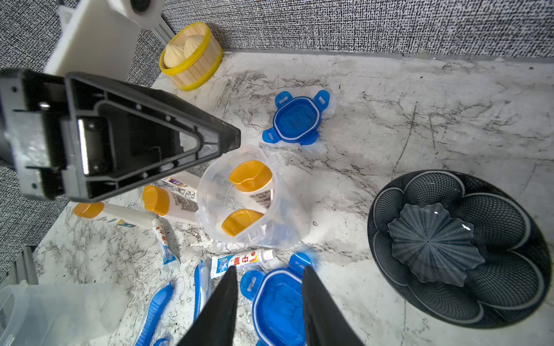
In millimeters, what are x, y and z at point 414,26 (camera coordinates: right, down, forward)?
(218, -198, 291)

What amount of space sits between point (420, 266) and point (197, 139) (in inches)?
9.29

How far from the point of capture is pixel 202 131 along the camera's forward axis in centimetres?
12.0

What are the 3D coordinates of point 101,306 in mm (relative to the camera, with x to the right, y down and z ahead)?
(-295, 226, 338)

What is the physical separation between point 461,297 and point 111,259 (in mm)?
546

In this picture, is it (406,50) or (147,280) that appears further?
(147,280)

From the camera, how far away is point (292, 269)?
0.25 m

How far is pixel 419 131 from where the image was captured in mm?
261

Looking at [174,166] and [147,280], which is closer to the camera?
[174,166]

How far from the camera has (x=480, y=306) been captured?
0.493 feet

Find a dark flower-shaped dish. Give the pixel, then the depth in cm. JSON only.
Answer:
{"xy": [455, 245], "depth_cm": 18.8}

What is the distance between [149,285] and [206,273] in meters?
0.13

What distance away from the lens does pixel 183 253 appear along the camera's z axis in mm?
334

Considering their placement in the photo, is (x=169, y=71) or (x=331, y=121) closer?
(x=331, y=121)

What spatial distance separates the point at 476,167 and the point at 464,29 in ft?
0.60

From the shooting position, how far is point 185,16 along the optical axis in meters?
0.58

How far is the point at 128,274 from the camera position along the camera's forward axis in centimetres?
36.3

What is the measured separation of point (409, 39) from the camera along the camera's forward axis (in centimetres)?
30.6
